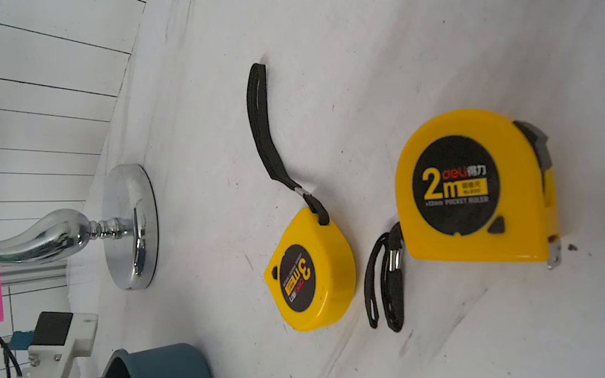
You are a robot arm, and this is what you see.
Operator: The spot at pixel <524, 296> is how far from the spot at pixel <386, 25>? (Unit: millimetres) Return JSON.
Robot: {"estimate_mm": 137}
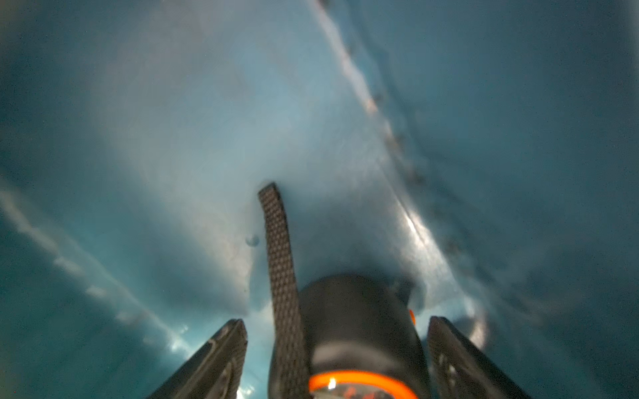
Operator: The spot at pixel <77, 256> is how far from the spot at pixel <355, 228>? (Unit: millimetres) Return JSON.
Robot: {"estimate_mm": 114}
